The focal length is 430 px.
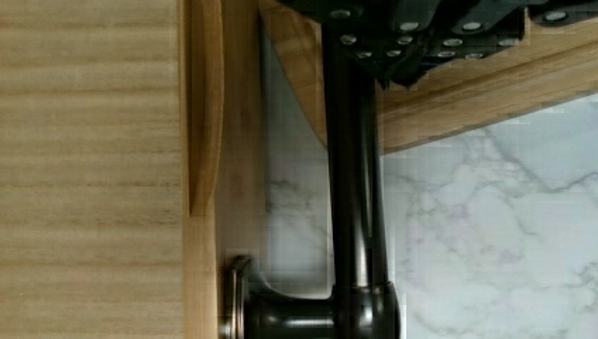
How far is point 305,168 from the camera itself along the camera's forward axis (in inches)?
10.38

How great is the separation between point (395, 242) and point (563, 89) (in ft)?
0.418

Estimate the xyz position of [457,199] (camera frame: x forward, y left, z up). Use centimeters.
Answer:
(25.3, -8.8, -2.0)

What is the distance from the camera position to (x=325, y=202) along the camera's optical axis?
261mm

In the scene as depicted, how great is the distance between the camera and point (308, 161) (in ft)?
0.865

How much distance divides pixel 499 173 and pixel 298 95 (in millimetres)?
125

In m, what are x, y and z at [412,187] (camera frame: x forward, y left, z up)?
(0.257, -0.063, -0.013)

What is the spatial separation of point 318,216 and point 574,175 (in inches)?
5.80

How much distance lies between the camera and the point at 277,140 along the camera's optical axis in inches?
10.52

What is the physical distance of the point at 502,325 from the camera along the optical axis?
245mm

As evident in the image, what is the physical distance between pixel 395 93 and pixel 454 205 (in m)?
0.073

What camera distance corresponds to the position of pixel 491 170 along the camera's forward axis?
252 mm

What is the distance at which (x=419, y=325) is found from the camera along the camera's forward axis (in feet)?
0.819

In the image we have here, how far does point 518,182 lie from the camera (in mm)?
250

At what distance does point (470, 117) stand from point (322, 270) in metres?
0.123

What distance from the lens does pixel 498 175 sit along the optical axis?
0.252 m

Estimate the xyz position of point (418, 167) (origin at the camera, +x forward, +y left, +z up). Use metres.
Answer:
(0.258, -0.067, -0.001)
